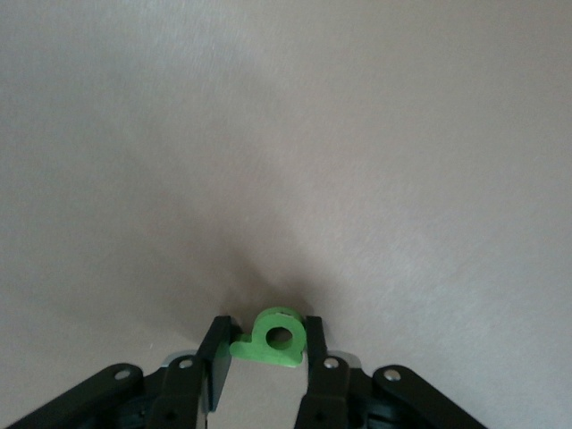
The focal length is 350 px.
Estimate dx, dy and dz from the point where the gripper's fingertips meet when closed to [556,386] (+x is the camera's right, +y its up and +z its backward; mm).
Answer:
(140, -19, -3)

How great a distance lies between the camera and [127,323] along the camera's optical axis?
155mm

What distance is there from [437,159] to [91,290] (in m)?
0.164

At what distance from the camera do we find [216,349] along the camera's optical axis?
131 mm

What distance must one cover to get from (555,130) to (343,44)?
0.103m

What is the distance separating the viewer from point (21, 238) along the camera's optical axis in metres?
0.149

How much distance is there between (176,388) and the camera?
3.92 inches

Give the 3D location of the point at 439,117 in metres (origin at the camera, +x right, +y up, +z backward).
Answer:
(0.066, 0.044, -0.151)

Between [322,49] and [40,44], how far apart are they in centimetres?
11.6

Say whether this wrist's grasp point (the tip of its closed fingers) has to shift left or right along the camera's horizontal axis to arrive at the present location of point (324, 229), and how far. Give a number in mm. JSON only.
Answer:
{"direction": "right", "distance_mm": 26}

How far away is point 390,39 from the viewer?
14.7 centimetres

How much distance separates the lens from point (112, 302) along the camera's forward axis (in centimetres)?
15.3

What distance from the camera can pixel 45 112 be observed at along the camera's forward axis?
144 millimetres

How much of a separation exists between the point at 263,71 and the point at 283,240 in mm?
73

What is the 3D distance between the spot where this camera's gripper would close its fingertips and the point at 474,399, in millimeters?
103

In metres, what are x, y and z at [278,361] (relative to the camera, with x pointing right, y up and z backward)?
(-0.005, -0.062, -0.150)

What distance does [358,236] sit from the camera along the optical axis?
155mm

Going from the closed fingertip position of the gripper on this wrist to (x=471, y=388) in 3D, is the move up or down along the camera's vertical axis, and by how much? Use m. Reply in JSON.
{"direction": "down", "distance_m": 0.020}

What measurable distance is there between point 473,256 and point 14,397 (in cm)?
21.8

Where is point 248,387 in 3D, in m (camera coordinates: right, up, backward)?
(-0.019, -0.079, -0.161)

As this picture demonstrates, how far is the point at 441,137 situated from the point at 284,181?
2.84 inches

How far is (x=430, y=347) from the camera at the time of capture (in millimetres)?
162
